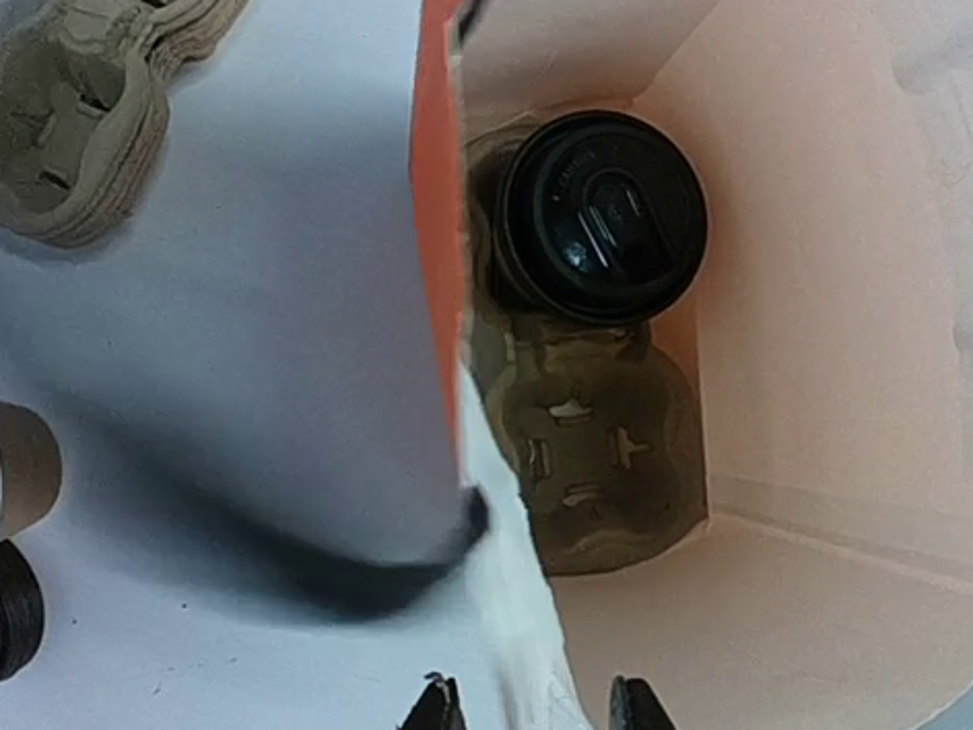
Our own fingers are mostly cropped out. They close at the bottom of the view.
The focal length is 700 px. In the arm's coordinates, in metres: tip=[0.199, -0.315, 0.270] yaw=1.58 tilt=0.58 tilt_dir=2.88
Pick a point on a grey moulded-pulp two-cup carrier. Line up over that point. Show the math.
Grey moulded-pulp two-cup carrier: at (56, 133)
Where the gripper would land: (452, 510)
Gap right in the picture ≈ -0.221 m
Gap up in the picture ≈ 0.189 m
Picture right, in the arm's axes = (cos(yaw), sin(yaw)) = (cos(1.58), sin(1.58)) = (-0.009, 1.000)
Picture up, in the arm's axes = (-sin(yaw), cos(yaw)) = (-1.000, -0.009)
Move = gap right × picture right + gap up × picture up = -0.221 × (-0.009, 1.000) + 0.189 × (-1.000, -0.009) = (-0.187, -0.223) m
New position = tip + move = (0.199, -0.315) + (-0.187, -0.223) = (0.012, -0.538) m
Distance to move = √((-0.187)² + (-0.223)²) = 0.291 m
Already lined up (within 0.02 m)? 0.291 ≥ 0.02, so no
